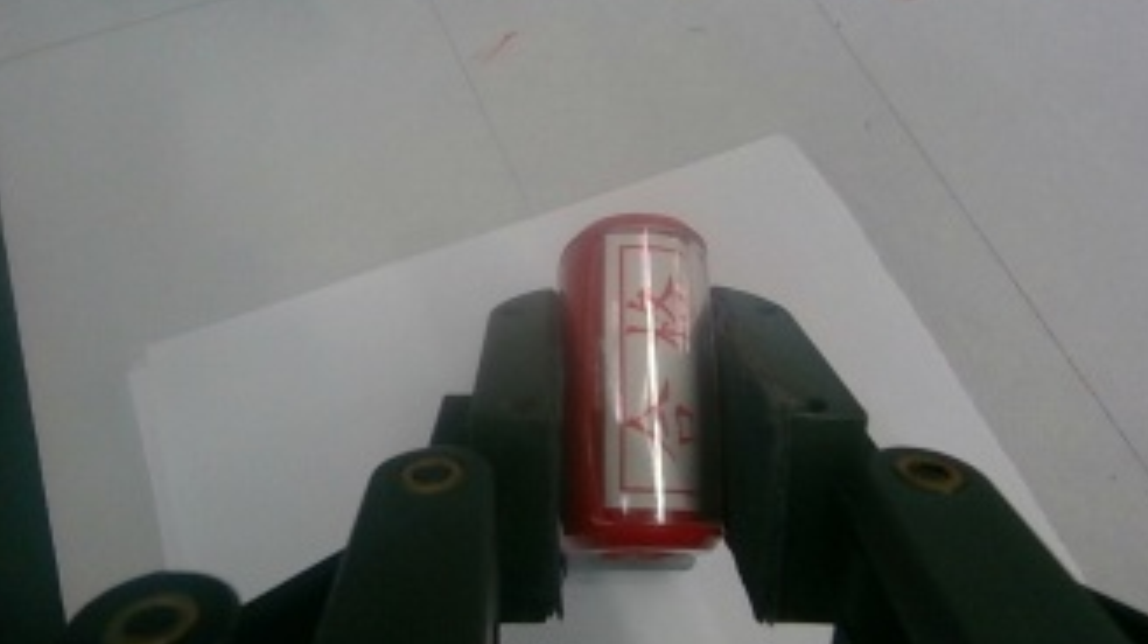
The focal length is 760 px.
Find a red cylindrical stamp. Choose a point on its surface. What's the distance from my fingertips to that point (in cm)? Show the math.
Where the fingertips would meet: at (625, 355), depth ≈ 11.2 cm
Red cylindrical stamp: at (635, 288), depth ≈ 9.6 cm
Forward = object depth − fingertip depth = 9.6 − 11.2 = -1.6 cm
Right of the fingertips ≈ 0.0 cm
Down from the fingertips ≈ -0.9 cm
Total distance = √(forward² + right² + down²) = √((-1.6)² + 0.0² + (-0.9)²) = 1.8 cm
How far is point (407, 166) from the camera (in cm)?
17.1
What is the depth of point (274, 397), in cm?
14.8
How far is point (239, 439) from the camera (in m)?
0.145
